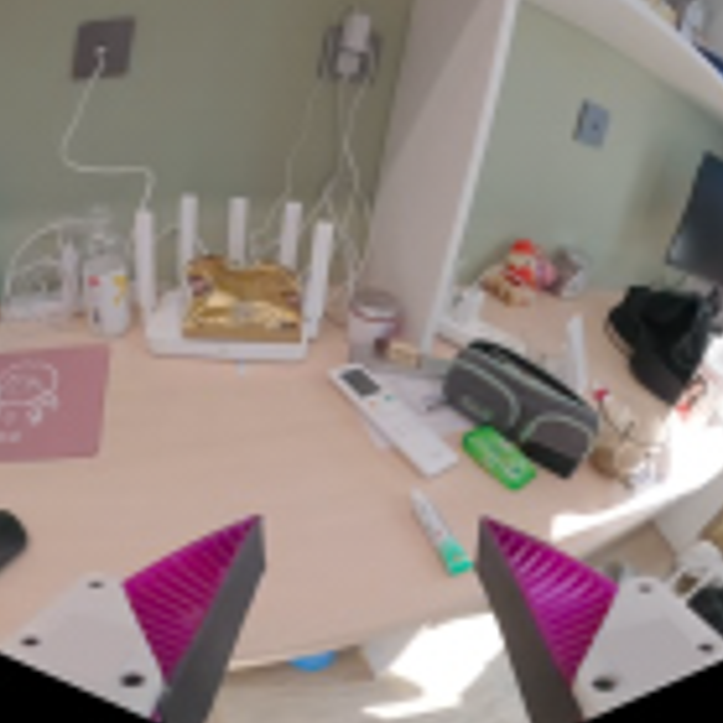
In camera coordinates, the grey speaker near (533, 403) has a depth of 19.3 inches.
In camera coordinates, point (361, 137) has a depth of 26.6 inches.
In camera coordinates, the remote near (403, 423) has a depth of 20.6 inches.
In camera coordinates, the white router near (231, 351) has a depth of 22.8 inches.
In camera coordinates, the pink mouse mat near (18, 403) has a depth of 17.4 inches.
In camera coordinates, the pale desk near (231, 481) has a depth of 17.2 inches.
